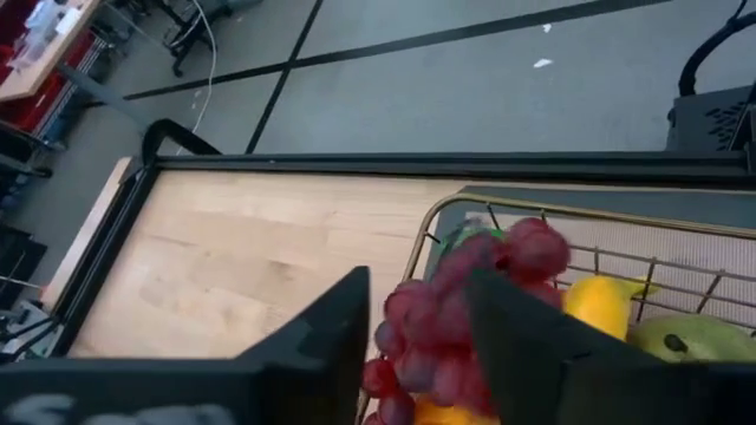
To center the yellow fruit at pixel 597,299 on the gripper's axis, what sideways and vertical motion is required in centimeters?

right by 10.1 cm, down by 5.4 cm

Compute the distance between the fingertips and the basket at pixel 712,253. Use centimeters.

24.5 cm

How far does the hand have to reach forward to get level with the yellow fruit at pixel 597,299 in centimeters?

7.2 cm

